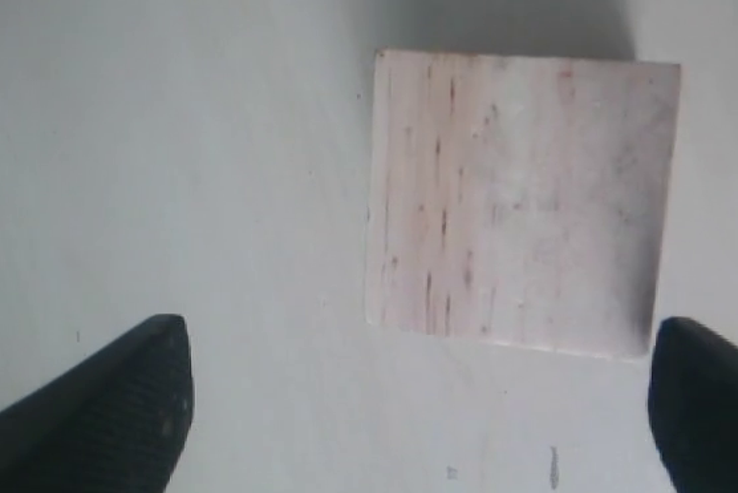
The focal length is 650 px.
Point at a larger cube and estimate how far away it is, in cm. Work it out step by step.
Pixel: (522, 201)
Edges: (369, 196), (666, 212)
Apparent span = sqrt((666 - 369)**2 + (212 - 196)**2) = 297 px
Actual span ~ 6.0 cm
Depth = focal length * actual span / apparent span = 650 * 6.0 / 297 = 13.1 cm
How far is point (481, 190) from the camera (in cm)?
13.3
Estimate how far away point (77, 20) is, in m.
0.213
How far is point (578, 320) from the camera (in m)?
0.133
